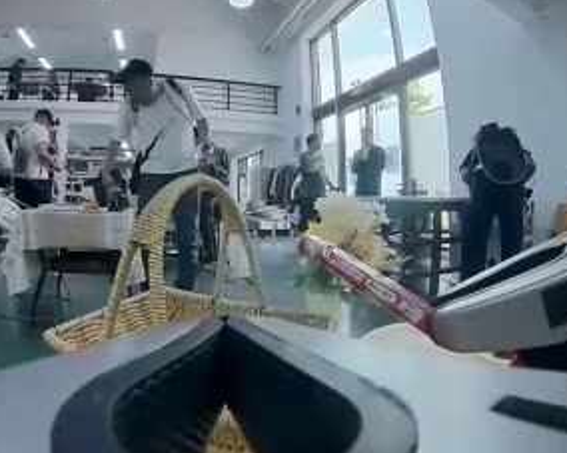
camera to the spot at pixel (384, 14) distance pls
Use feet. -> 13.2
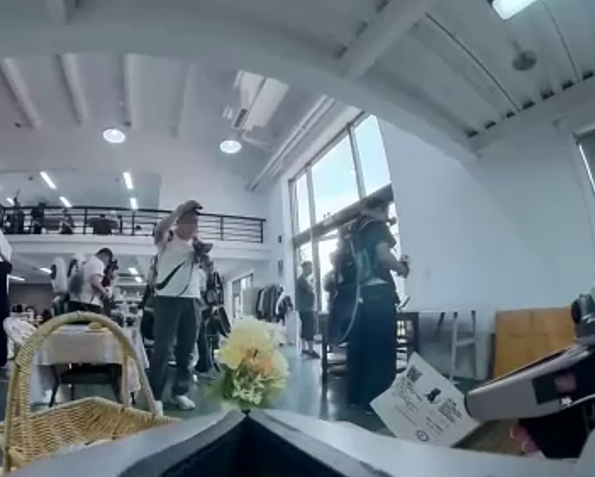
camera to the spot at pixel (187, 289) distance pls
Use feet. -> 5.7
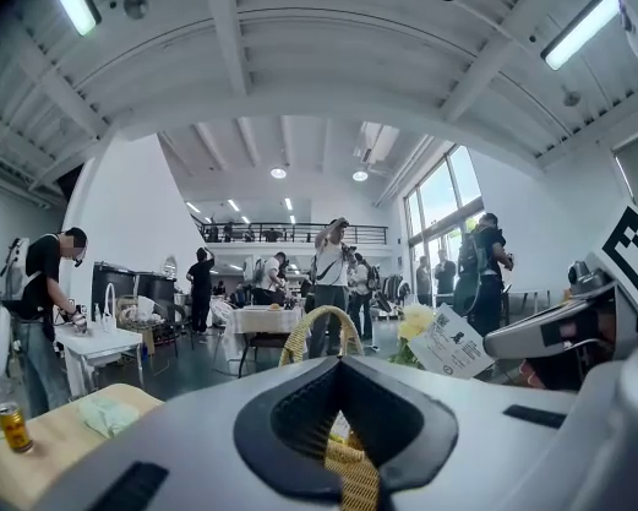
camera to the spot at pixel (364, 114) distance pls
Use feet. -> 4.5
